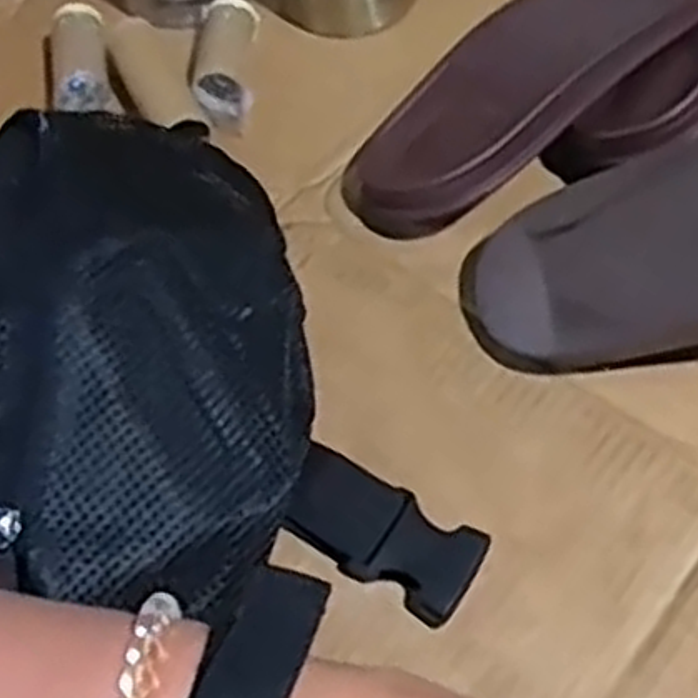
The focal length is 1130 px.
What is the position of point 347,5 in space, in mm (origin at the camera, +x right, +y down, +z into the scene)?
(-1, -193, 623)

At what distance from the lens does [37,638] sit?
0.291 meters

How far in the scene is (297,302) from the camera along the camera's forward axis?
47.8 cm

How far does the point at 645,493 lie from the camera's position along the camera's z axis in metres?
0.458

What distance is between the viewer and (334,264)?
52.6 cm

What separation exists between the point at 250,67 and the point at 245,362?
225 mm

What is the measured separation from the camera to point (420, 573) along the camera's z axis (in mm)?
434

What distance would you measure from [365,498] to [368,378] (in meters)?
0.059

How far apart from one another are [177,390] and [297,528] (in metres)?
0.074

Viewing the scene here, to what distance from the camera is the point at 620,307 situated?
46.6 cm

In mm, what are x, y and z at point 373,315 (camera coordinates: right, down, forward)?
(11, -15, 506)

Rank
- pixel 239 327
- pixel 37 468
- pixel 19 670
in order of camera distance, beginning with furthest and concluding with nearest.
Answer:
pixel 239 327 → pixel 37 468 → pixel 19 670

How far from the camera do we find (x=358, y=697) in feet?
0.949

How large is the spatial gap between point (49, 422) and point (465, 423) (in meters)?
0.171

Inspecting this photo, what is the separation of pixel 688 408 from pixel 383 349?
0.421 ft

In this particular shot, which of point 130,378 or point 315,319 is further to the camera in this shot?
point 315,319

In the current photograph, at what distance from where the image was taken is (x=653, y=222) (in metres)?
0.467

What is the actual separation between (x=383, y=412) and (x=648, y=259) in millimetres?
125

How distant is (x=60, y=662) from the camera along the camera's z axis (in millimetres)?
286

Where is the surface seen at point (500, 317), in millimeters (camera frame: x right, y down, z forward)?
(65, -14, 490)

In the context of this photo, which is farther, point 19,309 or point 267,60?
point 267,60

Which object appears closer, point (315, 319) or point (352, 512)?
point (352, 512)

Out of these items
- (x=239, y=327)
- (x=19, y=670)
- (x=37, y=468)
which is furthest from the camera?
(x=239, y=327)
